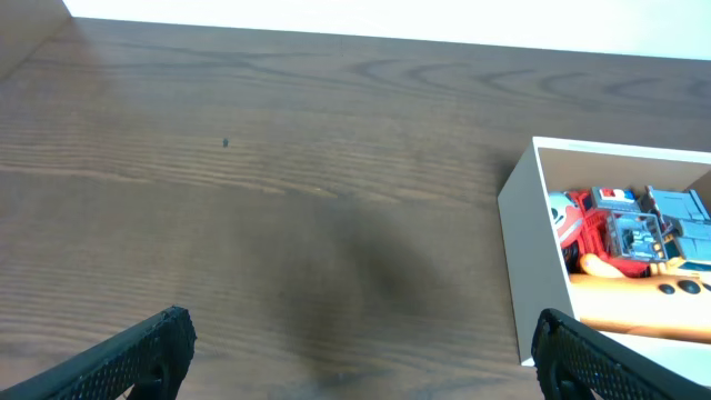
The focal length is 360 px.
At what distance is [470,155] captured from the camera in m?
0.465

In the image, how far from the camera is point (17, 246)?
37.0 cm

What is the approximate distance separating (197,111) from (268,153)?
5.23 inches

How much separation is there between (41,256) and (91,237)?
4.7 centimetres

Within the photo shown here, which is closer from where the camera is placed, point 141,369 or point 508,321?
point 141,369

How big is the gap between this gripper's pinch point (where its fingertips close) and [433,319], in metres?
0.269

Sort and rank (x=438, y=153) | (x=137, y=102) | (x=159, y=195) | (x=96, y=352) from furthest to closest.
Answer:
1. (x=137, y=102)
2. (x=438, y=153)
3. (x=159, y=195)
4. (x=96, y=352)

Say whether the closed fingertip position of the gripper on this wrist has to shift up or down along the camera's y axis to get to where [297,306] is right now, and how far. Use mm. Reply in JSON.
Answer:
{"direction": "down", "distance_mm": 67}

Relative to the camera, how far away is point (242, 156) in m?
0.451

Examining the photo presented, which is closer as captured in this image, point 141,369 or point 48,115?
point 141,369

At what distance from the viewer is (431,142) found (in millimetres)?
475

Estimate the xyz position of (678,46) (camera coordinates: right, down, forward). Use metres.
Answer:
(0.530, -0.256, 0.594)

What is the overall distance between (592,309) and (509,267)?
88 mm

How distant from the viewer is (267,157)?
1.480 feet

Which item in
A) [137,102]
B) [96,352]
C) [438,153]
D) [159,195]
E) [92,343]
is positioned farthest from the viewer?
[137,102]

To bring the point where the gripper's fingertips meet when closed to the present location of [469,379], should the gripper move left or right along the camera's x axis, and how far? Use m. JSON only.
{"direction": "right", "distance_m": 0.097}

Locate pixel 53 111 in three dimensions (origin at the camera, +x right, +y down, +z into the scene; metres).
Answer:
(-0.417, -0.121, 0.487)

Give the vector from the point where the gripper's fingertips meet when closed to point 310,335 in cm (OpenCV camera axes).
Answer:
(-4.3, 8.9, 23.4)

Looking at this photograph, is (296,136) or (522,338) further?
(296,136)

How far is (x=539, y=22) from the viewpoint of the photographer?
577mm

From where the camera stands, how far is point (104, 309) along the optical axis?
13.22 inches

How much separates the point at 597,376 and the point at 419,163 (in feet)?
1.292

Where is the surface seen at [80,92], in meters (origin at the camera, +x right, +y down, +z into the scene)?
(-0.399, -0.154, 0.511)

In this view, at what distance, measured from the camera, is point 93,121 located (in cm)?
47.8

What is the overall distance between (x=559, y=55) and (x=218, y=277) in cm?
62.4

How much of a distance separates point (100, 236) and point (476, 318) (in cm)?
39.5

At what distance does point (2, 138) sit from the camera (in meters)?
0.456
